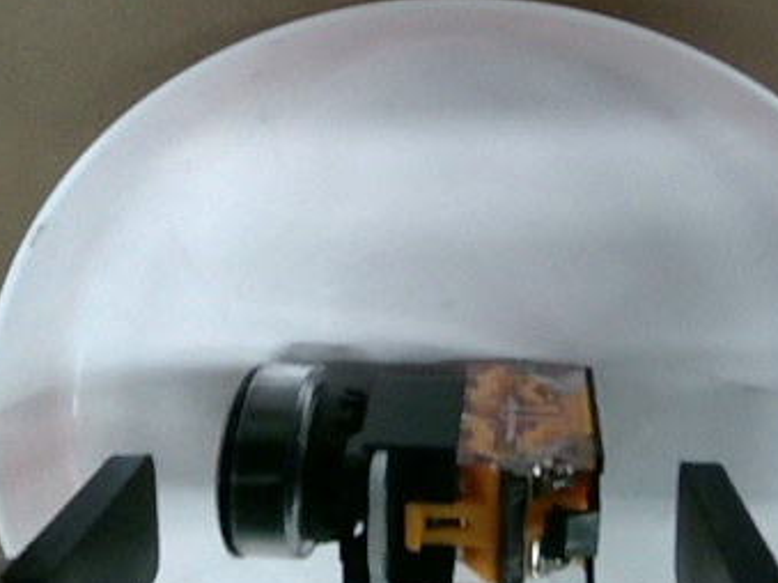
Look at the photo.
What two moves in the plane perpendicular to the gripper's axis would put the TCP in line with the pale pink plate at column 478, row 157? Round it.

Shift it 1 centimeter to the right and 6 centimeters up.

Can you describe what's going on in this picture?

A black and orange device with a round, lens-like cylinder on its left end sits on a large, pale round dish. The dish rests on a brown surface, and two dark gripper fingers show at the lower left and right edges.

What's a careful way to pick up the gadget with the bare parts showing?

Grip it gently by its solid dark body, keeping clear of the exposed orange and metal parts and the round end.

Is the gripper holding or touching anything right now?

No, its two dark fingers are apart and don't appear to be holding or touching anything.

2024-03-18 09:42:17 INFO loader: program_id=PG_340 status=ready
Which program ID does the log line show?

PG_340

